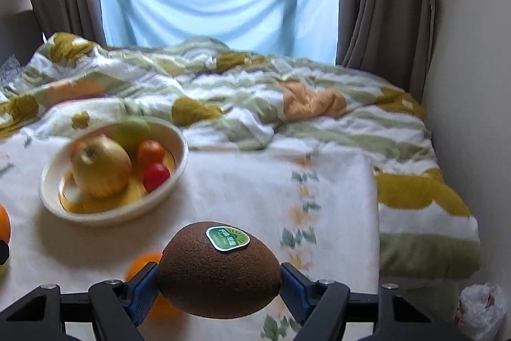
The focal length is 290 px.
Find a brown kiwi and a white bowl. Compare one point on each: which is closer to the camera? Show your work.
Brown kiwi: at (203, 280), depth ≈ 10.9 cm
White bowl: at (168, 134), depth ≈ 38.2 cm
Compare the depths: 10.9 < 38.2
Closer to the camera: brown kiwi
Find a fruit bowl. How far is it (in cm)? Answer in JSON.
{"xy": [61, 197], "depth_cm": 33.2}
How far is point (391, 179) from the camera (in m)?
0.487
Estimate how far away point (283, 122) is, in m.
0.773
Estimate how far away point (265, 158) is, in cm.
38.6
